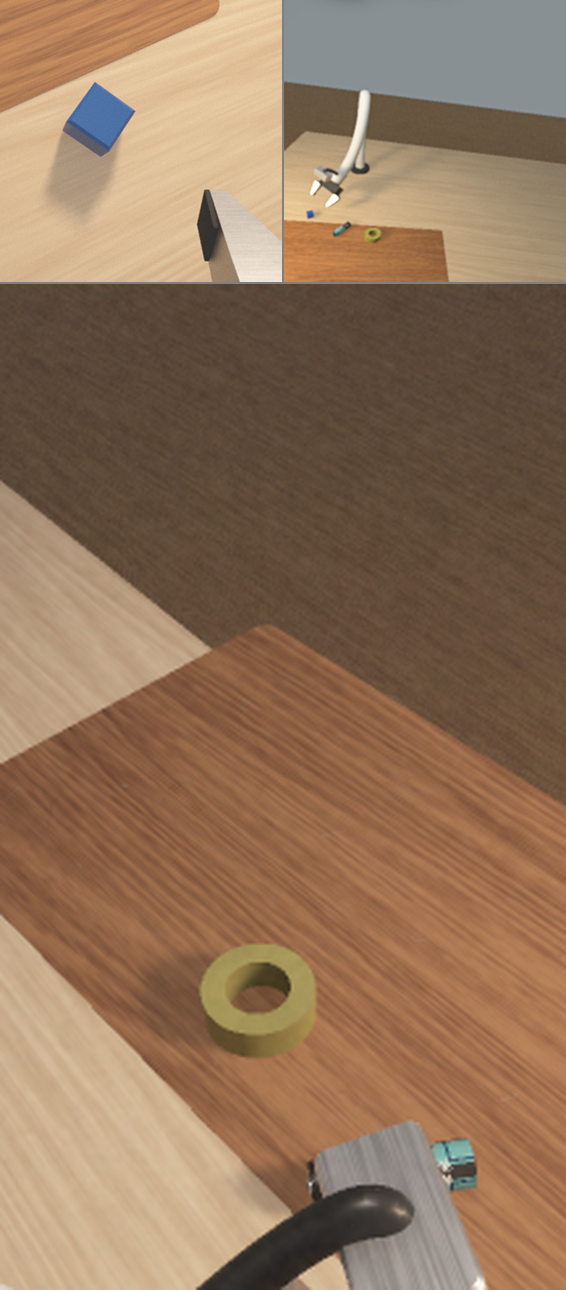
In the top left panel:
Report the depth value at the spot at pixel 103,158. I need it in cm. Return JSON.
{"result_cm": 17.0}
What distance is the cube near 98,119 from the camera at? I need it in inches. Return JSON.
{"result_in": 5.9}
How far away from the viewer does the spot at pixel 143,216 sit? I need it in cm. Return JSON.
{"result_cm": 17.1}
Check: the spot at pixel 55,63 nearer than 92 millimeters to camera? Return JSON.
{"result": false}
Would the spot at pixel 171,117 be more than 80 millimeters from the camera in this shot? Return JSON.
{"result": true}
